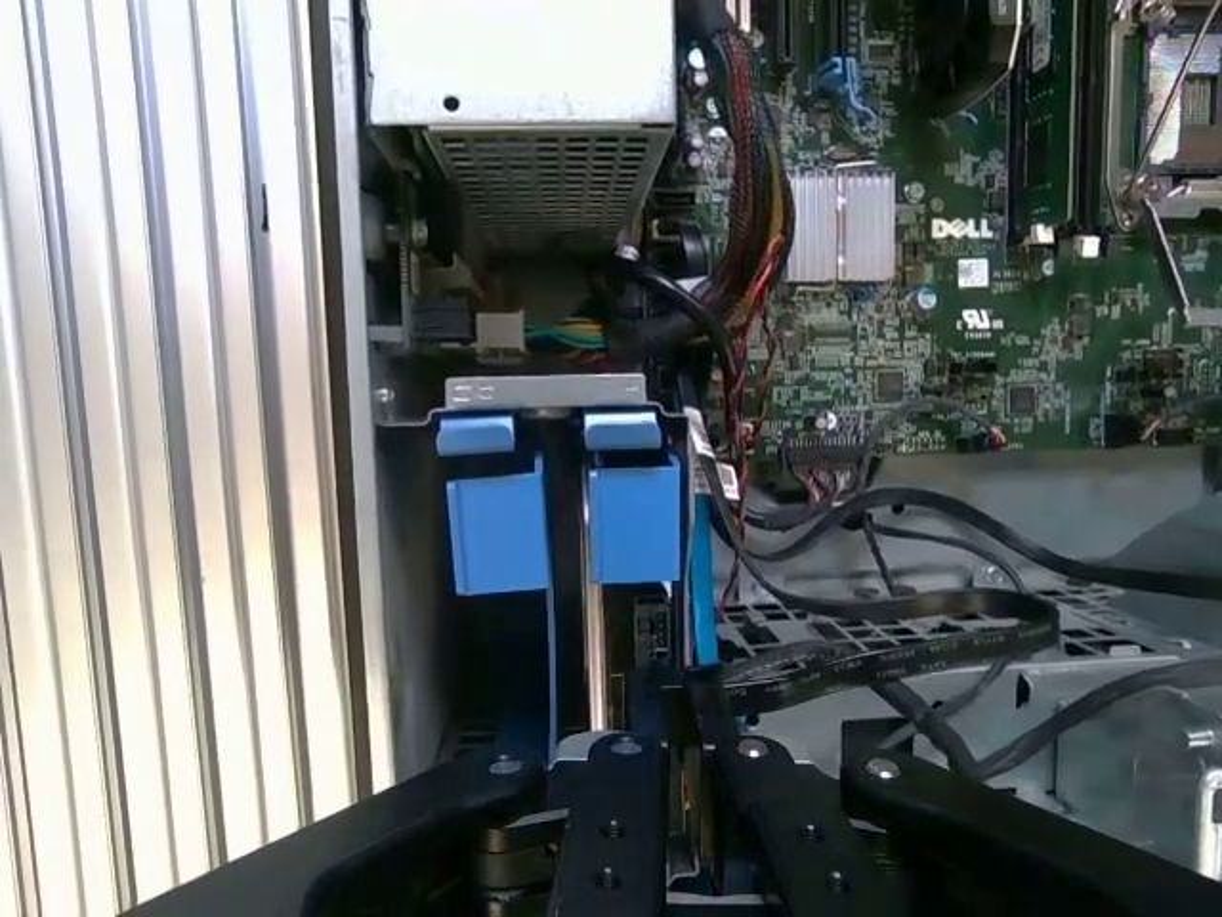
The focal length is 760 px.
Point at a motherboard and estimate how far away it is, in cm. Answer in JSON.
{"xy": [965, 266], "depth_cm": 31.1}
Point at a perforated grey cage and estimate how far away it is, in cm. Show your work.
Location: (541, 100)
Endpoints: (375, 125), (673, 125)
Span in the image = 673 - 375 = 298 px
Actual span ≈ 6.0 cm
Distance from the camera = focal length * actual span / span in the image = 760 * 6.0 / 298 = 15.3 cm
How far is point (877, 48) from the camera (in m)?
0.300
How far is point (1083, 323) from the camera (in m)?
0.318
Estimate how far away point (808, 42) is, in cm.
29.7
